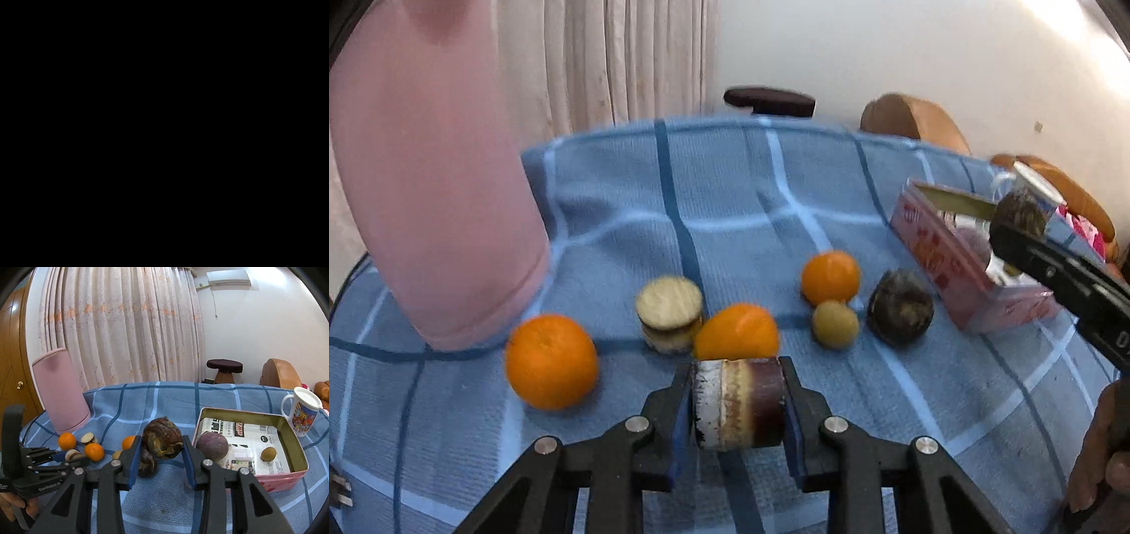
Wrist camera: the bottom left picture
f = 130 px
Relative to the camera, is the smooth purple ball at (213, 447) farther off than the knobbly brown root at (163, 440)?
Yes
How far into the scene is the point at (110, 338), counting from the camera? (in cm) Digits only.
99.8
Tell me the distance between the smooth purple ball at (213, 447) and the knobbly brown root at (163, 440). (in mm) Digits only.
96
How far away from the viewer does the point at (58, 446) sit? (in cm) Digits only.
22.7
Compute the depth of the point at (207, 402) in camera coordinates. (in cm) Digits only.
29.0
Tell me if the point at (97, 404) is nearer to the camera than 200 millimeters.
No
